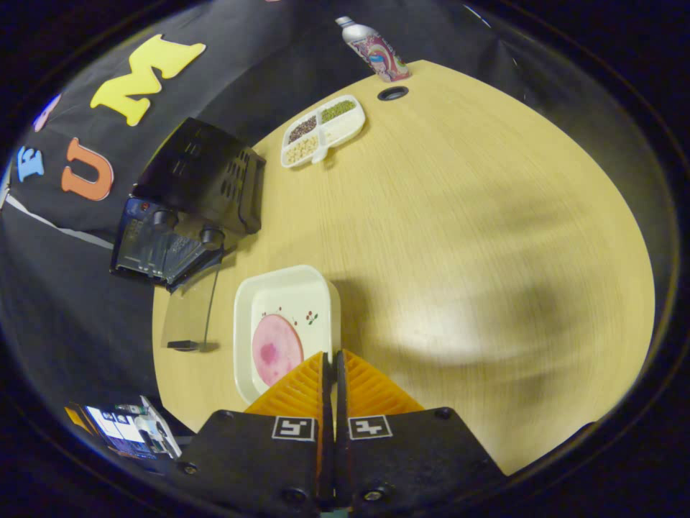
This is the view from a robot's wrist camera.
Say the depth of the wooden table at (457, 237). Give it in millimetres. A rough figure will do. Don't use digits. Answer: One hundred seventy-two millimetres.
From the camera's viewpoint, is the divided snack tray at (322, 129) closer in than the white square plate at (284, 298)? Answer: No.
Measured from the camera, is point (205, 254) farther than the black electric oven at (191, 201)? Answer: Yes.
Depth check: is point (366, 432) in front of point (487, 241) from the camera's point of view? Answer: Yes.
